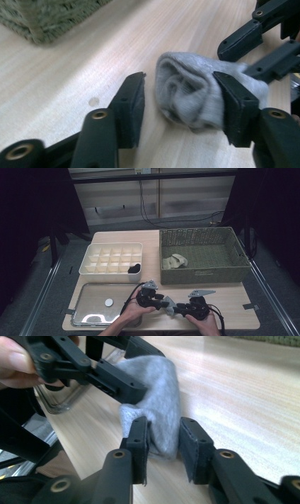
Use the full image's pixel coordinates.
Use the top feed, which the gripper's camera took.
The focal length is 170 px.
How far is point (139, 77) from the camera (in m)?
0.094
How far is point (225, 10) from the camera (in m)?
0.216
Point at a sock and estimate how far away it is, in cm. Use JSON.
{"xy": [192, 94], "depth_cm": 8.5}
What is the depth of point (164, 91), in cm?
9.6
